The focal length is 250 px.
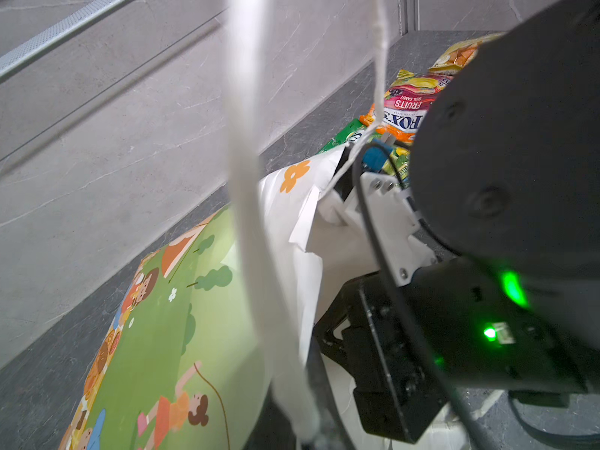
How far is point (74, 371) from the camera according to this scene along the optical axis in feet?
1.251

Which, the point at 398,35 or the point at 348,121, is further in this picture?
the point at 398,35

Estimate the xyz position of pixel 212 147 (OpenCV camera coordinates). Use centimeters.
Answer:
(-17.8, -14.9, 50.5)

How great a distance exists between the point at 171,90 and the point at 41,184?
242 millimetres

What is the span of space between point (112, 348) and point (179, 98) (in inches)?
15.31

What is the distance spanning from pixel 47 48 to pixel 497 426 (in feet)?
2.014

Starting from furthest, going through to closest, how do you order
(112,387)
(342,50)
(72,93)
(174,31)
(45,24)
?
(342,50) → (174,31) → (72,93) → (45,24) → (112,387)

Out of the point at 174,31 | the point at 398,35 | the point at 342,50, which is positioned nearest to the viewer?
the point at 174,31

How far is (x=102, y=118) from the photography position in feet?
1.277

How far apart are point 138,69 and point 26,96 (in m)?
0.144

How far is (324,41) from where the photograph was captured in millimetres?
536

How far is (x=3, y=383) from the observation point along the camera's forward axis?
1.391 feet

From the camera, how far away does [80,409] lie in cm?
18.4

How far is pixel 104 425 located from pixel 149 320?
0.183 ft

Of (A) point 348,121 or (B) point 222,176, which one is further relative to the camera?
(B) point 222,176

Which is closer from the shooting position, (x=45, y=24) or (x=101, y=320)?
(x=45, y=24)

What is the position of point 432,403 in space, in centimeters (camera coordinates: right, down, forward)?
(5.4, 6.8, 10.6)

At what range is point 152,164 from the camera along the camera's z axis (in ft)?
1.504

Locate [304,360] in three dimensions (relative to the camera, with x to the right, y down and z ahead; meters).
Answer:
(0.001, 0.039, 0.080)

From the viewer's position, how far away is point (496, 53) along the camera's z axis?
0.062 meters

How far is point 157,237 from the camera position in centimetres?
50.0

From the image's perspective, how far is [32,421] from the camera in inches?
14.17

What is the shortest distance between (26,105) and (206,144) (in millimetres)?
247
